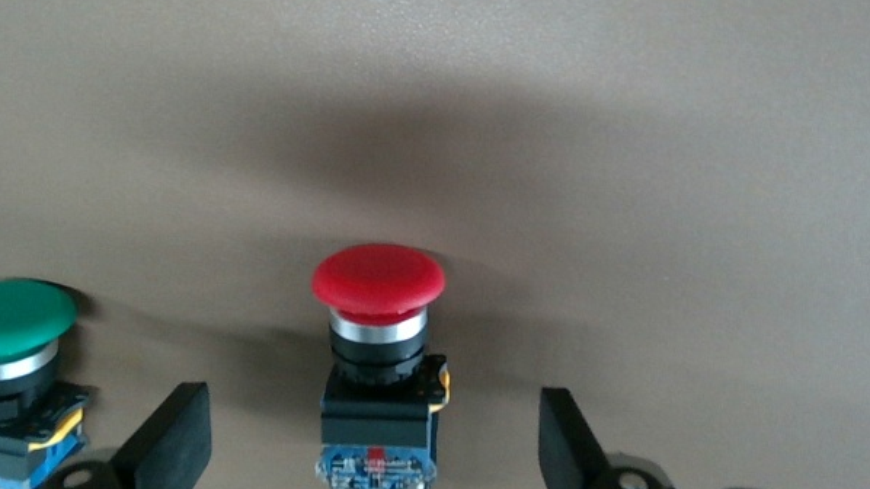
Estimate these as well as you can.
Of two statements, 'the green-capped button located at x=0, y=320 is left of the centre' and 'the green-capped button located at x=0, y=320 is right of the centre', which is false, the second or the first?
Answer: the second
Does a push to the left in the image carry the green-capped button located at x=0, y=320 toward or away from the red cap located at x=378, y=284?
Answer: away from
